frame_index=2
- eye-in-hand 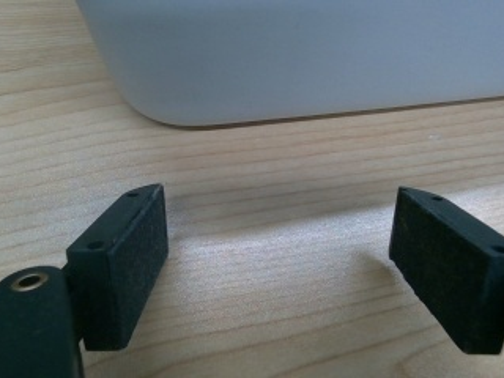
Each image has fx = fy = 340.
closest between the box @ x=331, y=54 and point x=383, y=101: The box @ x=331, y=54.
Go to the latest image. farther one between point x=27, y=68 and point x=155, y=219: Point x=27, y=68.
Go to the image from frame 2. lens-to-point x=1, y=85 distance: 13.5 centimetres.
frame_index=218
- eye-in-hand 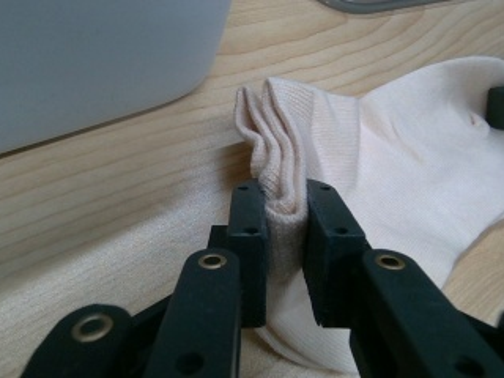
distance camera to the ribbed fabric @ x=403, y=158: 16.0 centimetres.
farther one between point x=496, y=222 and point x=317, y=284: Point x=496, y=222.
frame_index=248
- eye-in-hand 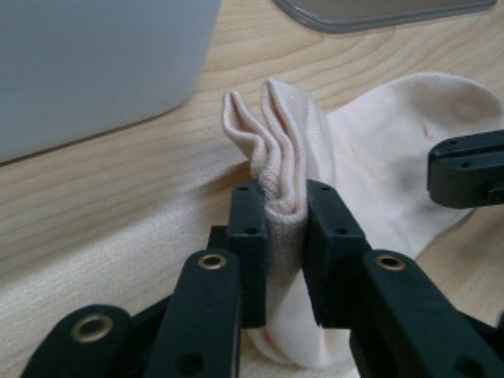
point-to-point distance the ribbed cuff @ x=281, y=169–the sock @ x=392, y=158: 10.1 centimetres.
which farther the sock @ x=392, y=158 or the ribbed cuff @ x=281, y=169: The sock.
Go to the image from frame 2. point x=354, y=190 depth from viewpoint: 12.1 centimetres.
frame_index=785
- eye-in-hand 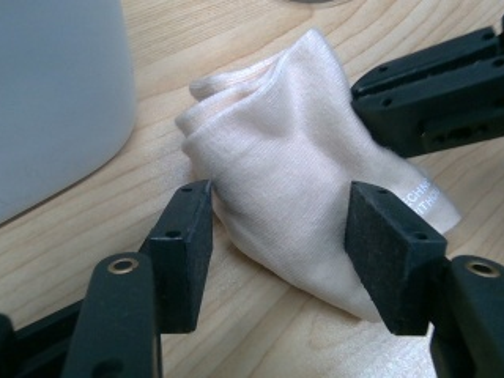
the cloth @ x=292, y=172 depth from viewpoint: 9.1 centimetres.
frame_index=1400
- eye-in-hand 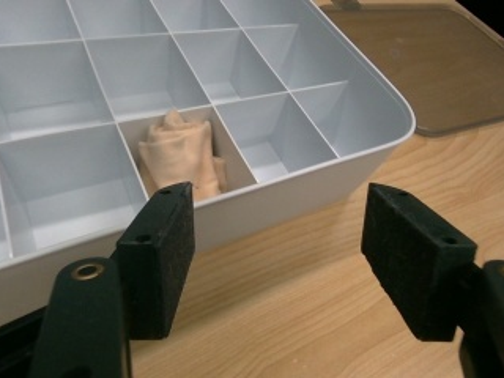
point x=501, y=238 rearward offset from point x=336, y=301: 6.8 centimetres.
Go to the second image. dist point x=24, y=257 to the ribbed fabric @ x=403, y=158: 15.4 centimetres.
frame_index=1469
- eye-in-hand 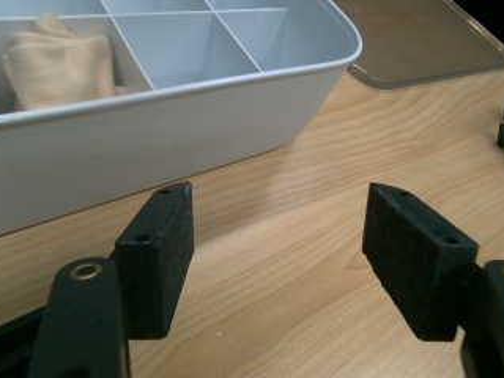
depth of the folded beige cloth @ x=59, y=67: 14.4 centimetres.
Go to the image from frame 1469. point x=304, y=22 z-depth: 22.6 centimetres.
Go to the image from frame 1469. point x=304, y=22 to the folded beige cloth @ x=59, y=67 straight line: 15.4 centimetres.
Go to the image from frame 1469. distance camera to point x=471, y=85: 39.2 centimetres.
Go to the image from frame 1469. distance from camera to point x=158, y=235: 7.1 centimetres.
